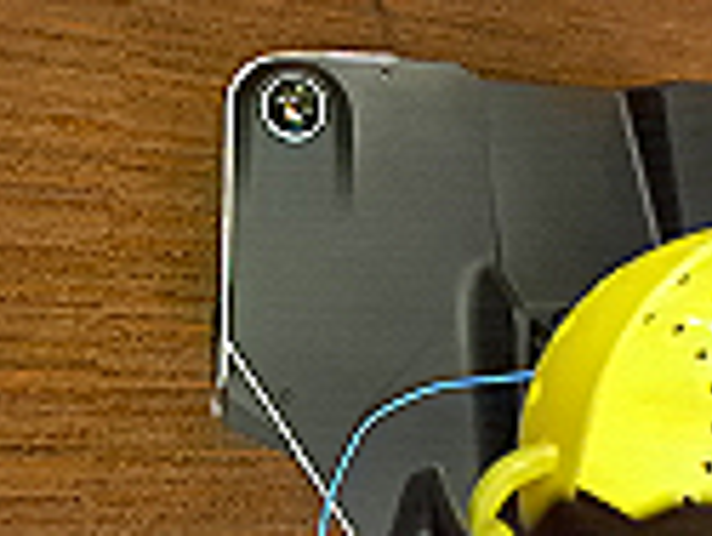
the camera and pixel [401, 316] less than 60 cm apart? Yes.
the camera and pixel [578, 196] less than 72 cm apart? Yes.
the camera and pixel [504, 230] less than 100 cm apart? Yes.
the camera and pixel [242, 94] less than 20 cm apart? No.
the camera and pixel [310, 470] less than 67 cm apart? Yes.
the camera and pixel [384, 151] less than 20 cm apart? No.
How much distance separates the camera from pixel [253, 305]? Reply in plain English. Close to 42.2 cm.
